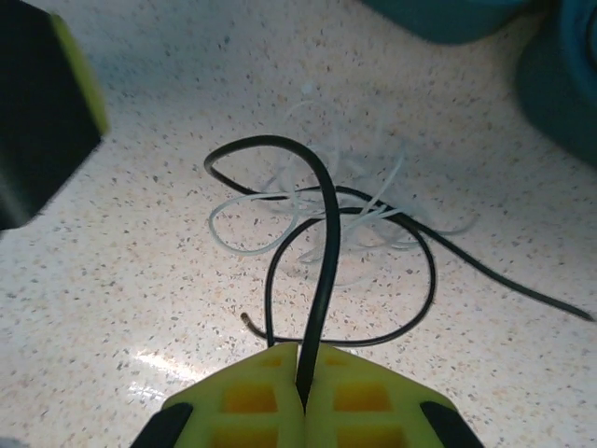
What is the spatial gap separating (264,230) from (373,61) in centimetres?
13.4

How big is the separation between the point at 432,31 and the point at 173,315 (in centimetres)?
24.0

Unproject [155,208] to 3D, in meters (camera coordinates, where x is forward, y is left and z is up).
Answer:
(0.240, 0.095, 0.013)

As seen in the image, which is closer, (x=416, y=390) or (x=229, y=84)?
(x=416, y=390)

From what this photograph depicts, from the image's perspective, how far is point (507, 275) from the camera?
233 mm

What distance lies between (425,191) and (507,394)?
139 millimetres

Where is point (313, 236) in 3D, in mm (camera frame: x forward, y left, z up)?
(237, -9, -6)

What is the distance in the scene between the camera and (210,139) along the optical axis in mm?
242

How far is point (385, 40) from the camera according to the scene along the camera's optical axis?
0.243 metres

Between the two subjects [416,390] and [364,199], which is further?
[364,199]

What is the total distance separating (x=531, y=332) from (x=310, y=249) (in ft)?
0.494

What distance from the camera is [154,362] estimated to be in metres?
0.234

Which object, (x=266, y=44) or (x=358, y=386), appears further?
(x=266, y=44)

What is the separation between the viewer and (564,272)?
0.232m

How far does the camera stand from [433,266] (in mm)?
234

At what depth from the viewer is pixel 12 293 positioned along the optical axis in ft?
0.782

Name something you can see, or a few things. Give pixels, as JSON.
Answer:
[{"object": "white cable", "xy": [373, 210]}, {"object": "black cable", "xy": [327, 233]}]

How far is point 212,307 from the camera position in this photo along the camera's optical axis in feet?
0.773
